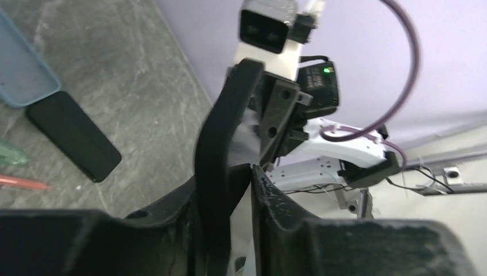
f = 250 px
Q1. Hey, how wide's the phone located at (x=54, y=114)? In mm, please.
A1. Around 69 mm

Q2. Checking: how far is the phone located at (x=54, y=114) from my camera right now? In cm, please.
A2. Around 36.6 cm

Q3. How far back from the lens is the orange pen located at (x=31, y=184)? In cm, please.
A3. Around 31.9 cm

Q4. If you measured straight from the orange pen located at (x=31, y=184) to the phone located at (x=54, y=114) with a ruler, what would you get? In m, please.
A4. Around 0.107 m

